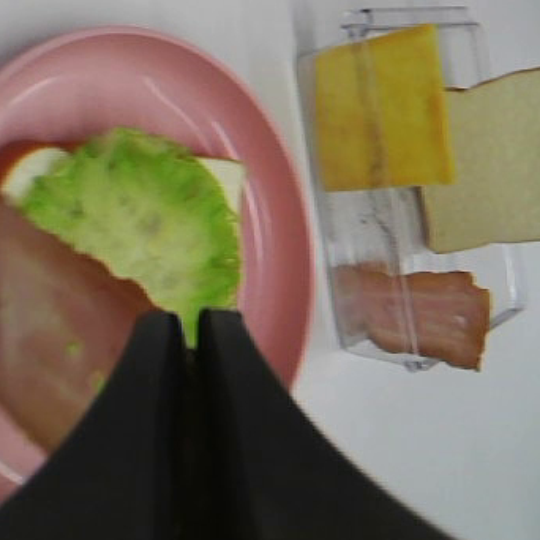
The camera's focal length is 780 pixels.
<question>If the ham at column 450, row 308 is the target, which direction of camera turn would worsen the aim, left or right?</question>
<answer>left</answer>
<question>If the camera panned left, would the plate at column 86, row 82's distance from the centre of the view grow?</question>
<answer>no</answer>
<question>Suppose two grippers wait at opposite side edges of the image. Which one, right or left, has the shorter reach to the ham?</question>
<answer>right</answer>
